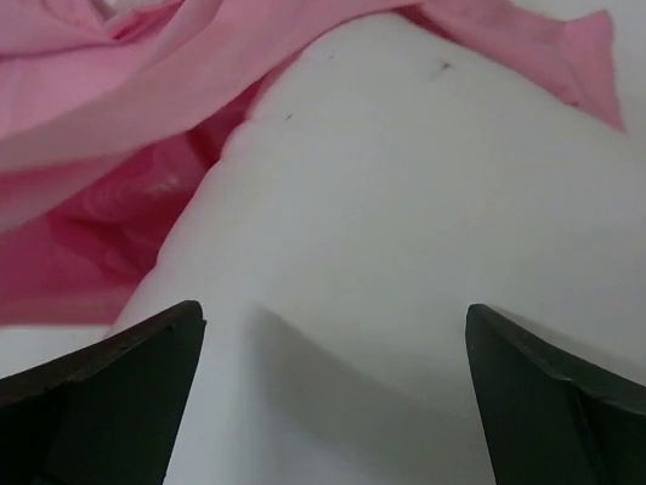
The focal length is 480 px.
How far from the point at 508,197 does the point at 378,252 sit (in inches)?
1.93

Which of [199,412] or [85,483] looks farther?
[199,412]

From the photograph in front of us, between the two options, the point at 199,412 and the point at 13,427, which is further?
the point at 199,412

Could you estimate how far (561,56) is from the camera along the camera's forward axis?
0.988 feet

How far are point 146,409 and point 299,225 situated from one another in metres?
0.084

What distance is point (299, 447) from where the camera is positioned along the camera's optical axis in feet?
0.513

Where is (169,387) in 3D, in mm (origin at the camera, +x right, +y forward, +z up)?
(-40, 126, -38)

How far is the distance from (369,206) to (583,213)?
7.3 cm

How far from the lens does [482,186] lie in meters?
0.166

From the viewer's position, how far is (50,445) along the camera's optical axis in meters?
0.078

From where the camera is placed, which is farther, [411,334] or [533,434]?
[411,334]

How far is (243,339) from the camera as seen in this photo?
0.551 ft

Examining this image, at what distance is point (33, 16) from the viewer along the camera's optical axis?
1.557ft

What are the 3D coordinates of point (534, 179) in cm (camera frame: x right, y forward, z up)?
(7.4, 16.3, 2.2)

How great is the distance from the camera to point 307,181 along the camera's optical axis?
0.180 metres

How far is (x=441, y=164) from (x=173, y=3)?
35.5 cm

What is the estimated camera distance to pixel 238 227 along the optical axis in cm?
18.2

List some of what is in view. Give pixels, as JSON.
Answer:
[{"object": "pink cloth", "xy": [73, 146]}]
